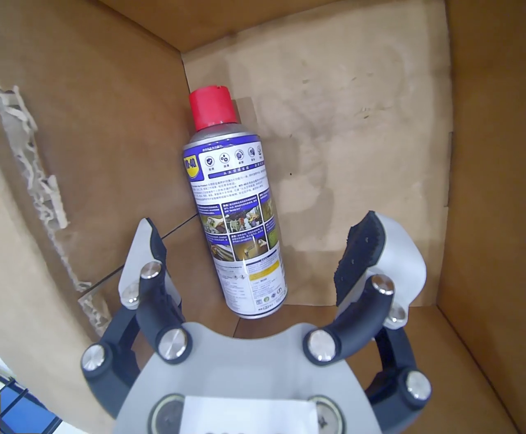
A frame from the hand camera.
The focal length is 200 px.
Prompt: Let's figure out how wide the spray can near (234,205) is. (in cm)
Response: 6.1 centimeters

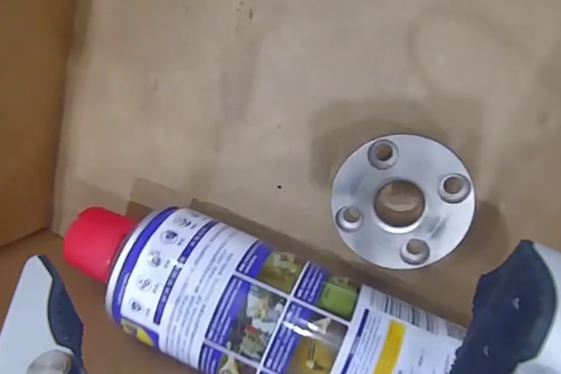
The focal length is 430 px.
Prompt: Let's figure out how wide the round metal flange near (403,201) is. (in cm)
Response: 5.5 centimeters

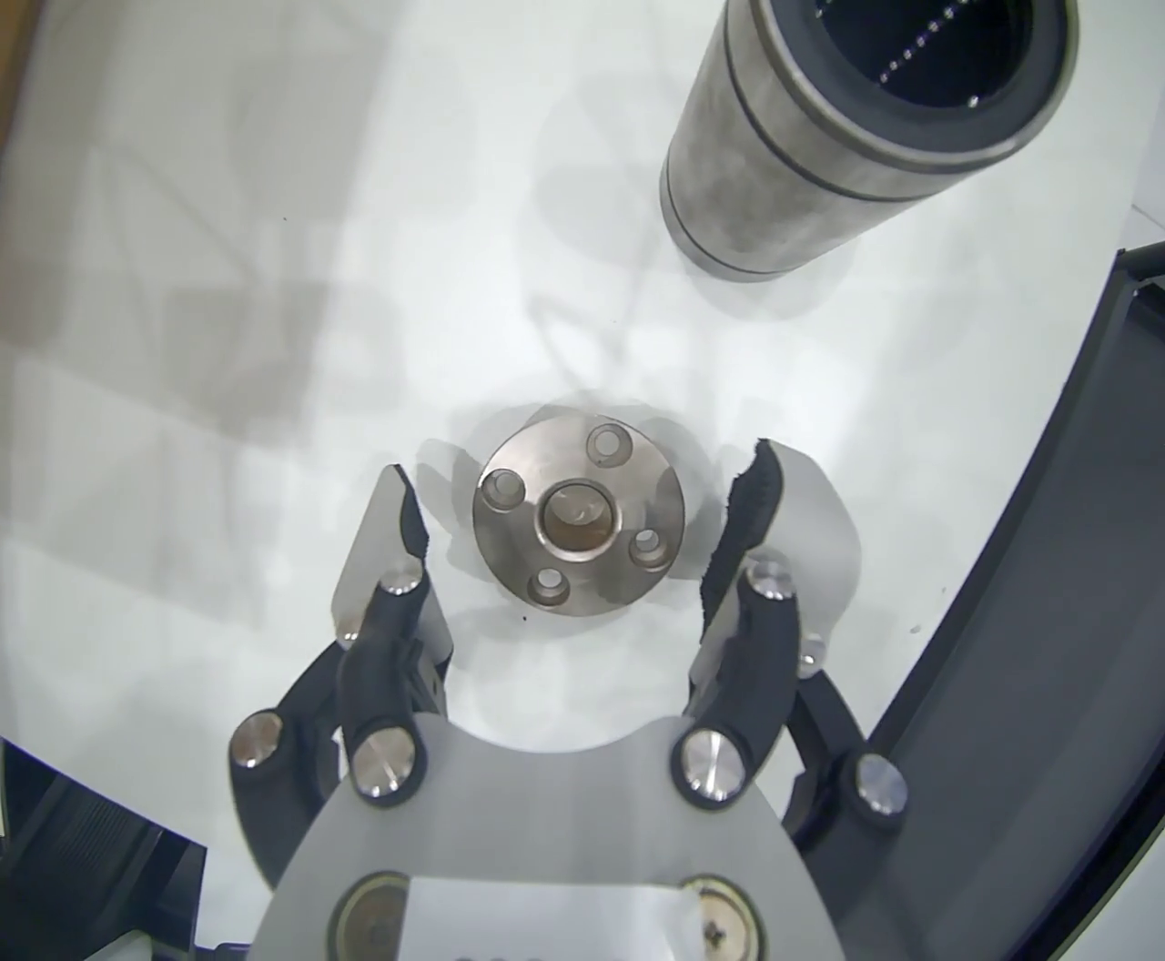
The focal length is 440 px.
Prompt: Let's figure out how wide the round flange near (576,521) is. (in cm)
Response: 5.2 centimeters

